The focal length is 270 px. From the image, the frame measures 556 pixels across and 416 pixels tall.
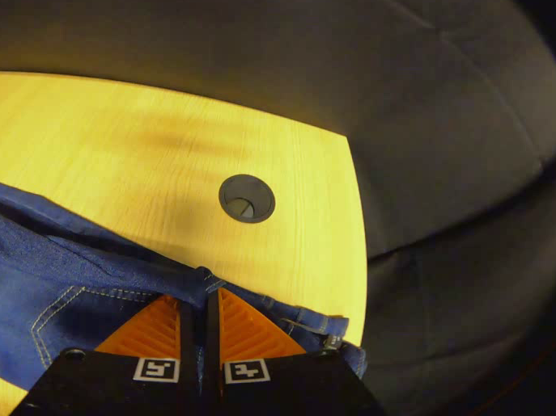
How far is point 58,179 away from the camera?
174 millimetres

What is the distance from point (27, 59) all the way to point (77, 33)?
114 millimetres

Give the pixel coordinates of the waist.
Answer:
[238,294]

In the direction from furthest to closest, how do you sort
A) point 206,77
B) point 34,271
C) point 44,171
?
point 206,77 > point 44,171 > point 34,271

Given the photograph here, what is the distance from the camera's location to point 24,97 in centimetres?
17.9

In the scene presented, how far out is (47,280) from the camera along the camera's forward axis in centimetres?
11.9

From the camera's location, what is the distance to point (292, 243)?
0.25 meters

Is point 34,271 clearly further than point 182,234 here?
No

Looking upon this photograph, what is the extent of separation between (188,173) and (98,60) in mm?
199

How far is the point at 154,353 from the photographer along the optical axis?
7.5cm

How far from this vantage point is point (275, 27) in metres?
0.19

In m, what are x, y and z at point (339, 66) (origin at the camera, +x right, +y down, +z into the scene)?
(0.080, -0.165, 0.239)

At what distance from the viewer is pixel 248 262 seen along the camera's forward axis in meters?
0.22

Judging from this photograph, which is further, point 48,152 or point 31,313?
point 48,152

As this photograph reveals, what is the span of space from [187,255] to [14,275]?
143mm

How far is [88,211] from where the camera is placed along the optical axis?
0.582 ft

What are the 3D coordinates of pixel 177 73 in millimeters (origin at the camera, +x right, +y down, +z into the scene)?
(-105, -178, 245)

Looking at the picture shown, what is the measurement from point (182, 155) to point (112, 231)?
4.48 inches
